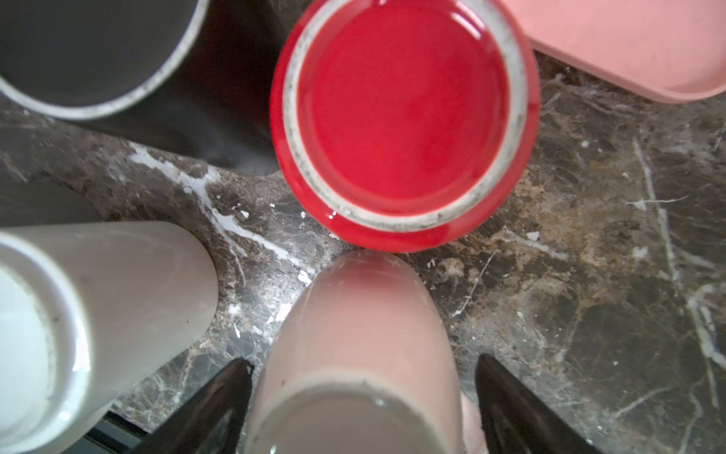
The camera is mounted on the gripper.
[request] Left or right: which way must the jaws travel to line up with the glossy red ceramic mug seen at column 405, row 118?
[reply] right
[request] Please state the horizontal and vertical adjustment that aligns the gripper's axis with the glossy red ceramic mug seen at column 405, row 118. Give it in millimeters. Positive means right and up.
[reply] [12, 81]
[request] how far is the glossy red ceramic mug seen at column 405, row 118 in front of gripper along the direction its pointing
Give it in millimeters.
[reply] 18
